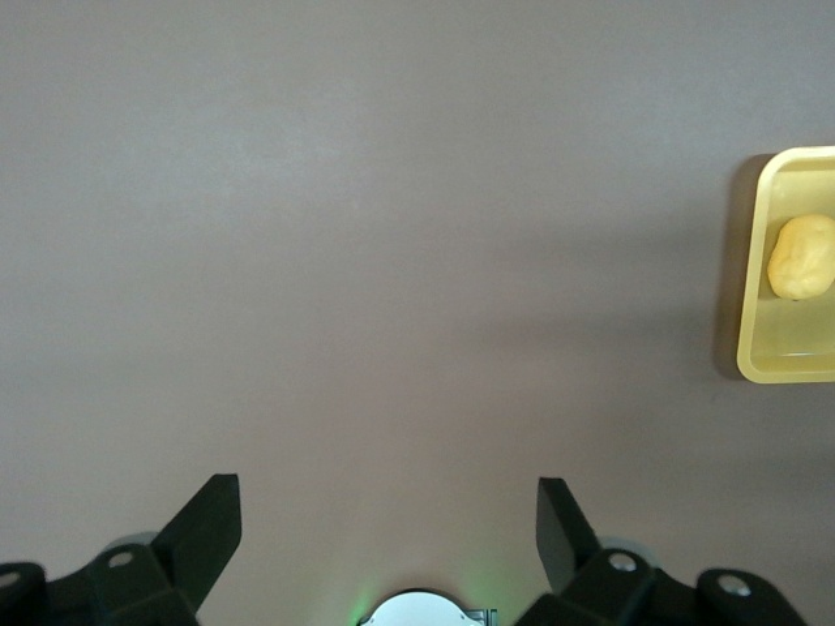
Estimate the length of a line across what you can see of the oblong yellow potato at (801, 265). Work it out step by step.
True size ≈ 8.8 cm
Edges: (801, 217), (801, 299)
Size in pixels = 299 − 217 = 82 px
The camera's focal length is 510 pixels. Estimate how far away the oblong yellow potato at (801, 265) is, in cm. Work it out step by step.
Depth = focal length × true size ÷ size in pixels = 510 × 8.8 ÷ 82 = 54.7 cm
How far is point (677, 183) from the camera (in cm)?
55.3
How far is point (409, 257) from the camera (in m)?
0.58
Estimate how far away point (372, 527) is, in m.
0.66
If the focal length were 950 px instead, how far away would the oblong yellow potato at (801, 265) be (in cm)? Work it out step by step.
Depth = focal length × true size ÷ size in pixels = 950 × 8.8 ÷ 82 = 102.0 cm
